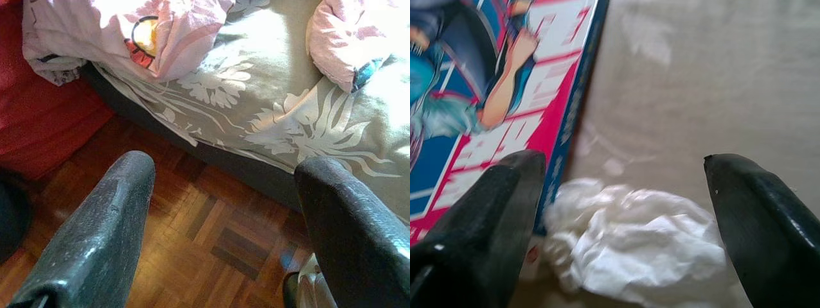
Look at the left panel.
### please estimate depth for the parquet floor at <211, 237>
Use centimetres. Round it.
65cm

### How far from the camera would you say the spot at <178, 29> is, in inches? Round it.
12in

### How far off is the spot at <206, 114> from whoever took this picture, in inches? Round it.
16in

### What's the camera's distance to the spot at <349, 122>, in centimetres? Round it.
29cm

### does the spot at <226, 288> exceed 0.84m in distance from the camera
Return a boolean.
False

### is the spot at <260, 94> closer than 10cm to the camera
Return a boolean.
False

